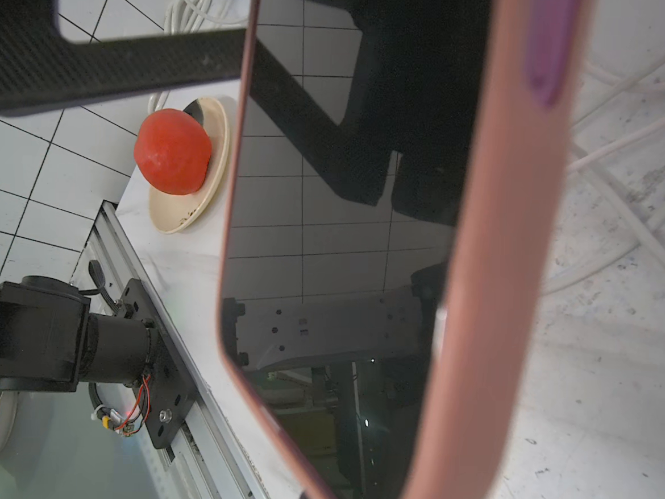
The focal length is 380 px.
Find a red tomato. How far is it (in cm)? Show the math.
Pixel: (174, 150)
Opposite edges: (136, 142), (208, 161)
Apparent size = √((208 − 136)² + (161 − 142)²) = 74 px
Physical size ≈ 7.2 cm
Depth = focal length × physical size / apparent size = 380 × 7.2 / 74 = 37.0 cm
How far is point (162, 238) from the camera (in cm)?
46.1
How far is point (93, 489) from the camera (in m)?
0.435
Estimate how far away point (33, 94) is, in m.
0.070
